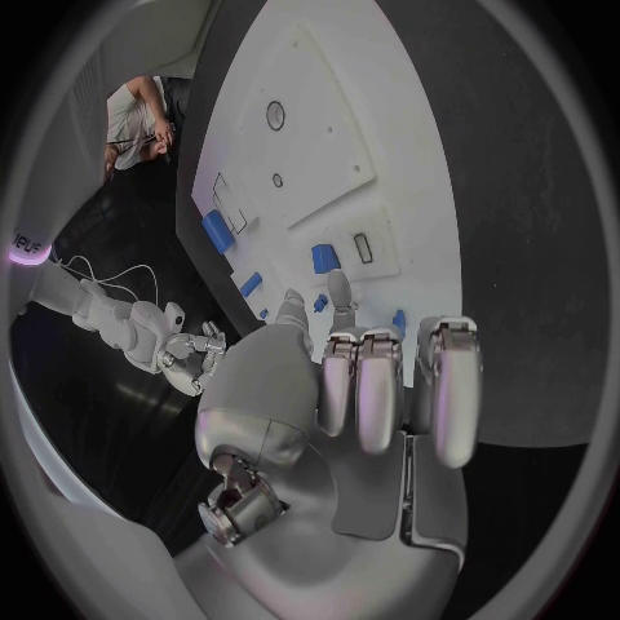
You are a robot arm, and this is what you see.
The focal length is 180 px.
Query: What distance is there between point [408, 268] and point [252, 213], in cm?
Result: 18.7
Query: Now find how far point [324, 243] is from point [190, 164]. Report lengths in cm.
Result: 31.0
Query: How far apart are point [389, 237] and point [410, 350] in real space, point to point, in cm?
Result: 11.7
Query: how far away is point [408, 268] from the camera in this shot
Report lengths in cm.
Result: 13.8
